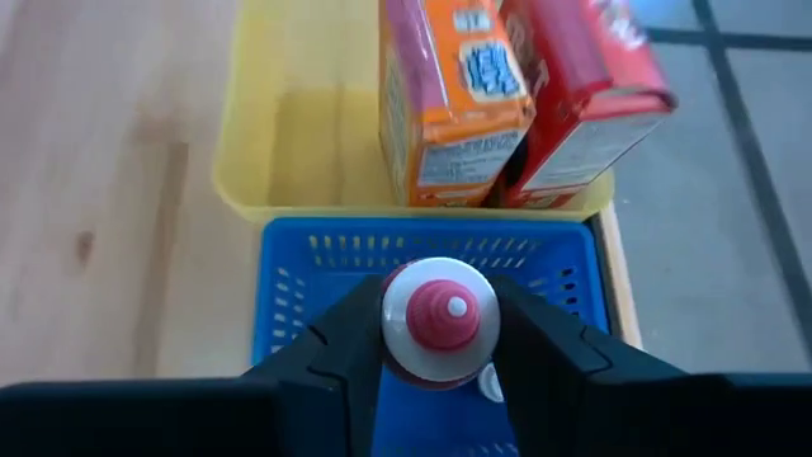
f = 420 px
**Question:** Measure the sideways offset of the red cap from the jaws. (Unit: mm)
**Answer:** Close to 5 mm left.

